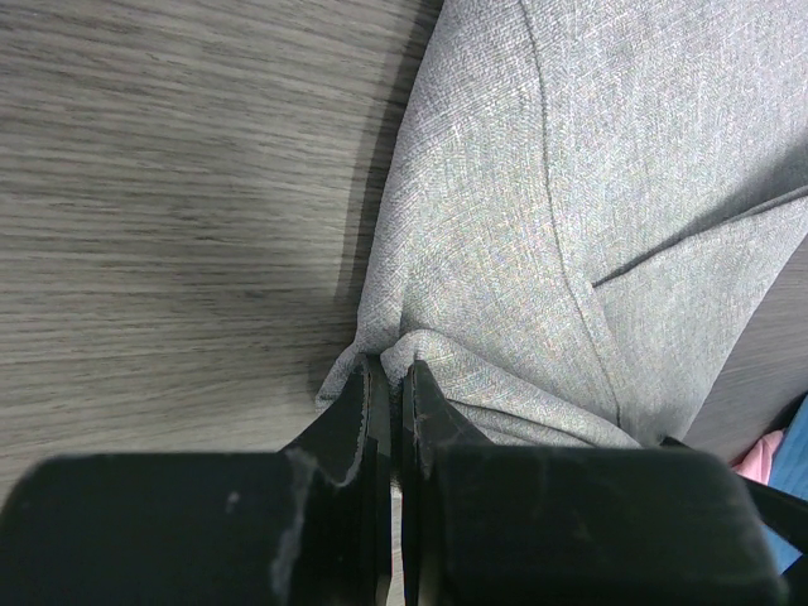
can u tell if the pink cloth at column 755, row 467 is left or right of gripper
Right.
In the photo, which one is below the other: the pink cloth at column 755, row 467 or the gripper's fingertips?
The pink cloth at column 755, row 467.
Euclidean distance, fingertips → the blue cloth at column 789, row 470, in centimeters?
36.4cm.
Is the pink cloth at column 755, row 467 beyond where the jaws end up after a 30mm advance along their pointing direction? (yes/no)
Yes.
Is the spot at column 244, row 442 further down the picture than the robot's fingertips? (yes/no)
Yes.
